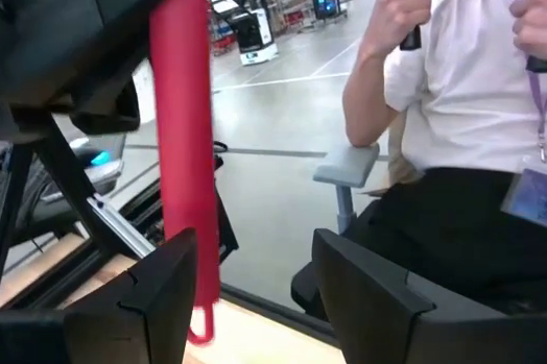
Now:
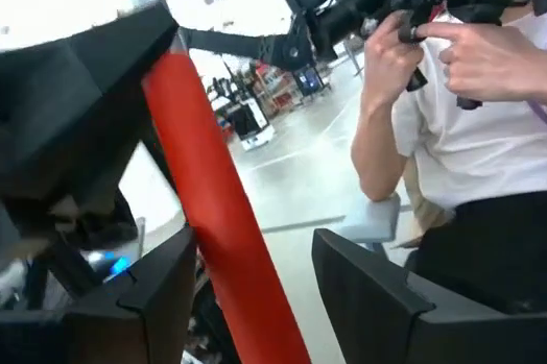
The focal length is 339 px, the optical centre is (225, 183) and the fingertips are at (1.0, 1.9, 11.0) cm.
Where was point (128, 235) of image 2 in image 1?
[124, 128]
